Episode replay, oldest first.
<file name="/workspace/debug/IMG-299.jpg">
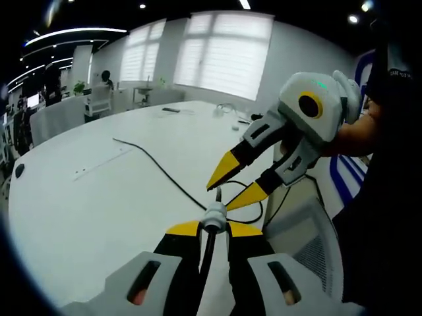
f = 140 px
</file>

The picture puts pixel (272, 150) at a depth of 860 mm.
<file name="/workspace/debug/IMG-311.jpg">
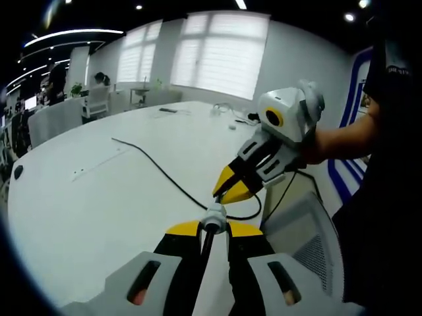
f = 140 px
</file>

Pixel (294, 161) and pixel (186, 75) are 2966 mm apart.
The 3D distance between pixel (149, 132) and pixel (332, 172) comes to 2293 mm.
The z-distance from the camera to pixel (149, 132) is 723 mm.
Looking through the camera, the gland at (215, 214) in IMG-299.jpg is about 105 mm away.
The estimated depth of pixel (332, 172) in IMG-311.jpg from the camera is 1501 mm.
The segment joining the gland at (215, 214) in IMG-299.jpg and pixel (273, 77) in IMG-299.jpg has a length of 2345 mm.
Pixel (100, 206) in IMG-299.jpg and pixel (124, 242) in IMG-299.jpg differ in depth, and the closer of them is pixel (124, 242) in IMG-299.jpg.
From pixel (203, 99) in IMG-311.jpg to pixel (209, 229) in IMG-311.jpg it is 2725 mm.
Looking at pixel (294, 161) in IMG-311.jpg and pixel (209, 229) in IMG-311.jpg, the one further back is pixel (294, 161) in IMG-311.jpg.
